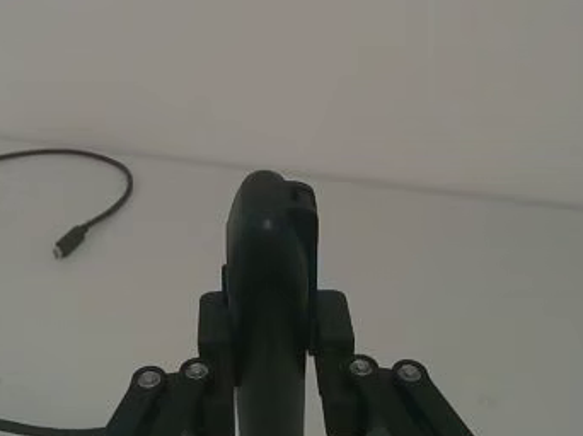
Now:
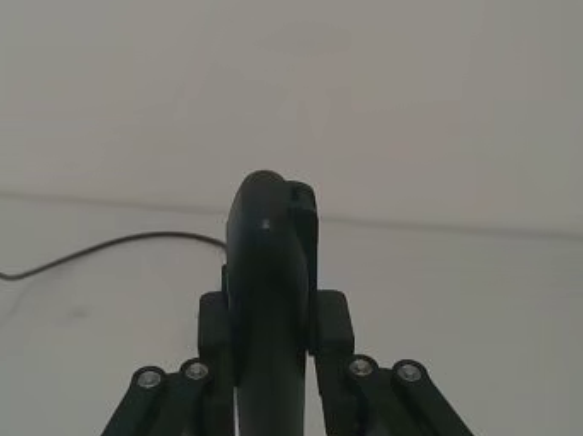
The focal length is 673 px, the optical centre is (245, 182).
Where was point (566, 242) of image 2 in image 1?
[444, 195]
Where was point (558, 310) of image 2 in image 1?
[429, 257]
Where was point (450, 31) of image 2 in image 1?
out of view
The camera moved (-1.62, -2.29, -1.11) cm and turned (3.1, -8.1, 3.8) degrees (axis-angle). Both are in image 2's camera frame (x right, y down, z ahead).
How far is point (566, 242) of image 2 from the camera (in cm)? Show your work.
Match in image 1: (444, 195)
Lens distortion: small
With the camera's turn undone = (444, 195) rotated by (-3.1, 8.1, -3.8) degrees = (555, 216)
Shift in y = 216 − 242 = -26 px
Pixels from centre = 216 − 182 = 34 px
Depth = (focal length × move down − pixels from centre × move ahead) / shift = (673 × (-2.29) − 34 × (-1.11)) / (-26) = (-1541.17 − (-37.74)) / (-26) = -1503.43 / (-26) = 57.8 cm
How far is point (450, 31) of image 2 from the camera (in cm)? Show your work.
Match in image 1: out of view, so can't triangulate
Depth ≈ 54.4 cm
